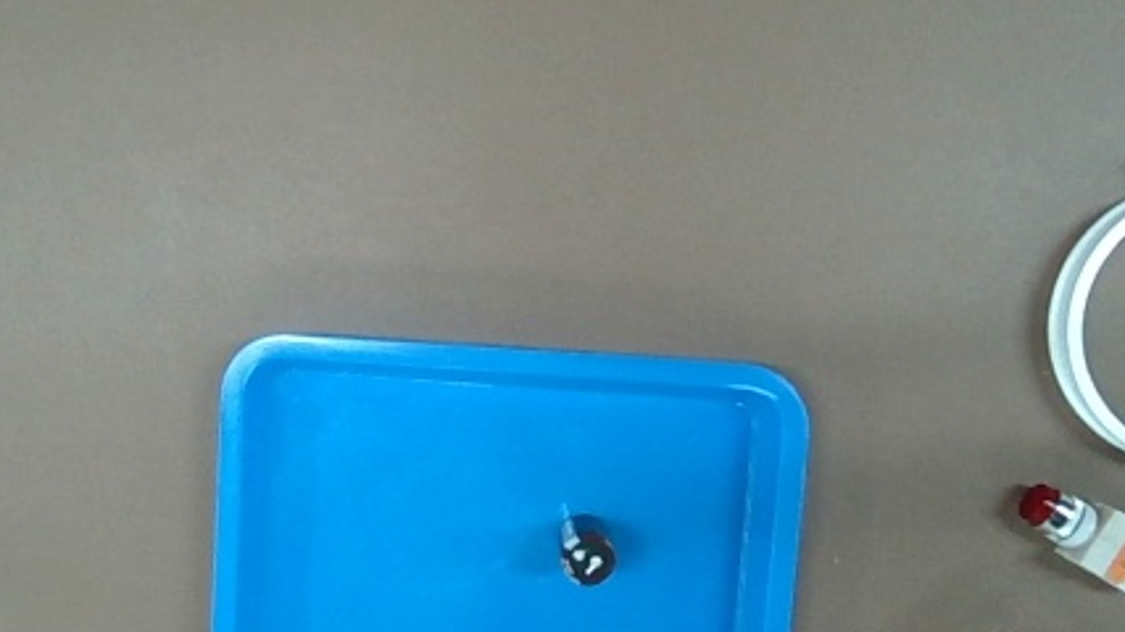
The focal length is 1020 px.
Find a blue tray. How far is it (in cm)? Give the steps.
Position in the image: (404, 630)
Edges: (218, 552), (791, 594)
Size in the image = sqrt((791 - 218)^2 + (594 - 552)^2) = 575 px
Physical size: about 33.0 cm
Distance from the camera = focal length * physical size / size in the image = 1020 * 33.0 / 575 = 58.5 cm
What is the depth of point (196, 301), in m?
0.618
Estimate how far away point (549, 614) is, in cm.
61.5
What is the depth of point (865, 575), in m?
0.603
